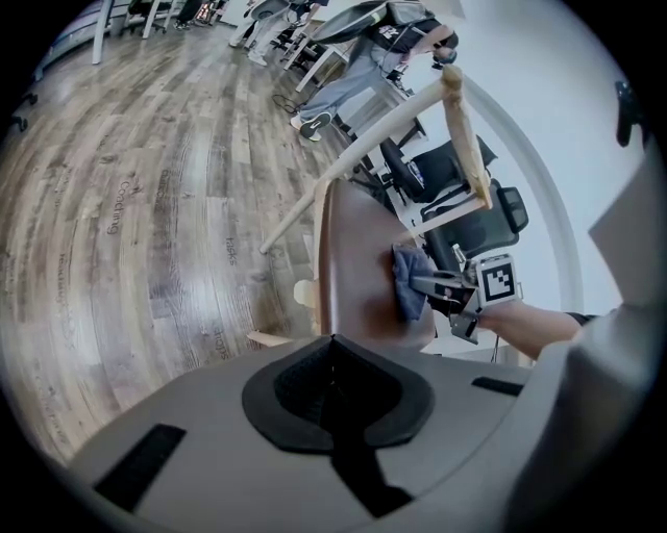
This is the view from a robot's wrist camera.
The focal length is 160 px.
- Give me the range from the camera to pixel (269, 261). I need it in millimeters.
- 575mm
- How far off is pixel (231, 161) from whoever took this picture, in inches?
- 22.5in
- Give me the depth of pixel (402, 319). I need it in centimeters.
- 27.0cm
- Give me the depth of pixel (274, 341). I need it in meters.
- 0.317m
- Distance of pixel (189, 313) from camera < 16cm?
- no
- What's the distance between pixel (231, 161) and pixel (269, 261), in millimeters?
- 503mm
